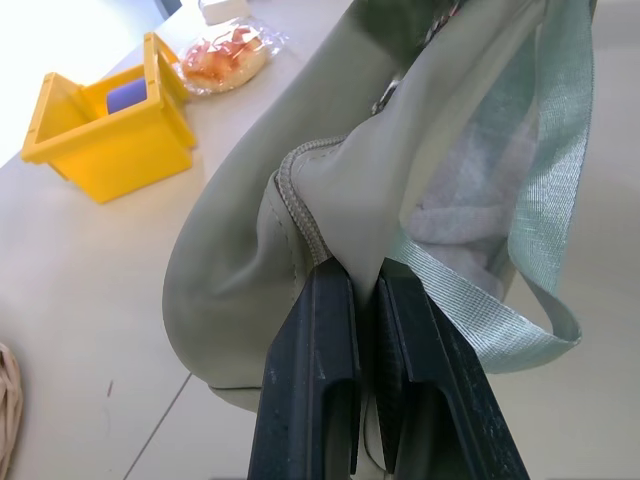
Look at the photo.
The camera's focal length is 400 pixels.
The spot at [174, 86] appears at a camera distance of 42.2 centimeters.
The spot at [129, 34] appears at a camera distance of 80.0 centimeters.
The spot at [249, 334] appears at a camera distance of 10.4 centimeters.
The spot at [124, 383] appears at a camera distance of 25.8 centimeters.
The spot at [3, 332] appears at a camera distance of 31.1 centimeters.
